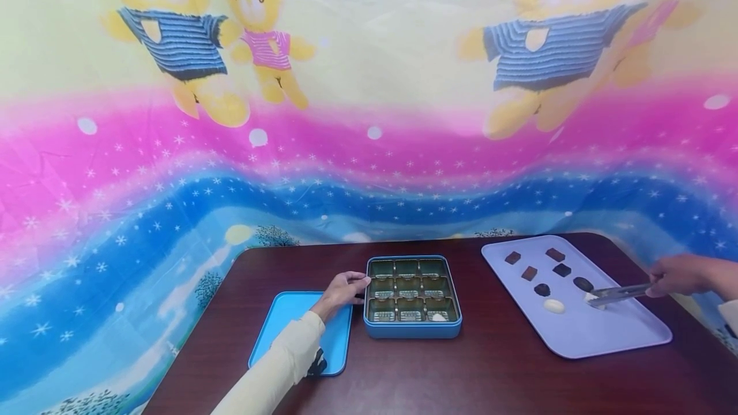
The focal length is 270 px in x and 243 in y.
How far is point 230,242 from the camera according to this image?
0.76 m

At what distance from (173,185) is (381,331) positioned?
54.7cm

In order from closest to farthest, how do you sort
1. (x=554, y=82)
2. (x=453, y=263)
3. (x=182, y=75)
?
(x=554, y=82) < (x=182, y=75) < (x=453, y=263)

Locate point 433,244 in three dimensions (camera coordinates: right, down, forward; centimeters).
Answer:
(19.8, 11.8, 78.0)

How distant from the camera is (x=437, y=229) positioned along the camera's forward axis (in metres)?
0.71

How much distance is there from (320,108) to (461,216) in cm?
42.6

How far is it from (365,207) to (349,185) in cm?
7.7

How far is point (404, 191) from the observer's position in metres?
0.59

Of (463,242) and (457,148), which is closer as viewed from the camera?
(457,148)

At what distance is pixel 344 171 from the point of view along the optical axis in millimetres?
588

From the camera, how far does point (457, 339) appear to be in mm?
519

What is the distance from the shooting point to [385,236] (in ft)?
2.39

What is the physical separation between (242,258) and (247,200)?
19.3 centimetres

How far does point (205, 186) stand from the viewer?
66.6 cm

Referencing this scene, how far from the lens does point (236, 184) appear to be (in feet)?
2.22

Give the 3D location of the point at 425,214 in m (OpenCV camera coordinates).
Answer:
(0.146, 0.019, 0.649)

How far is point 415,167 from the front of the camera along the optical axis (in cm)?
54.1

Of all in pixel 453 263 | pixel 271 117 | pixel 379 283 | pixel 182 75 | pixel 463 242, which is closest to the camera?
pixel 182 75

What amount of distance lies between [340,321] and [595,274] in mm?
570

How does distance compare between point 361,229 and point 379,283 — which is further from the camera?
point 361,229

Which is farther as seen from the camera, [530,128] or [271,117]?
[271,117]

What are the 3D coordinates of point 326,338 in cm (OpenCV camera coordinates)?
(-7.8, 29.4, 54.6)

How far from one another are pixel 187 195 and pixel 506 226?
805 millimetres
